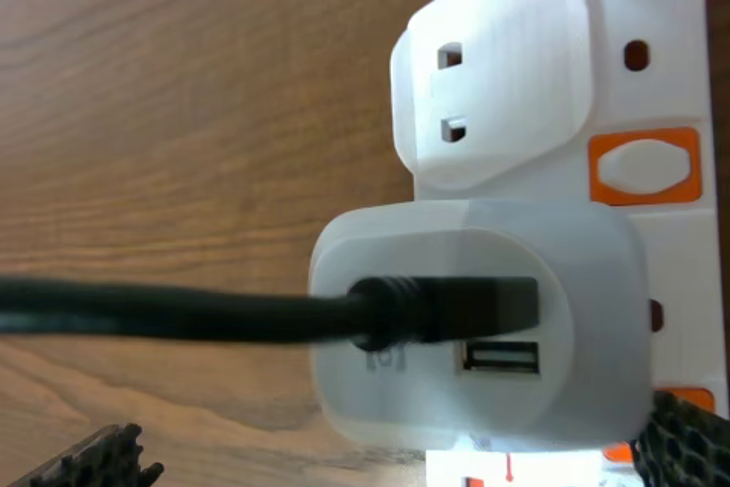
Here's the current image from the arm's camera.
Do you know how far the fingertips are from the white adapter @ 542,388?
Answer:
0.036 metres
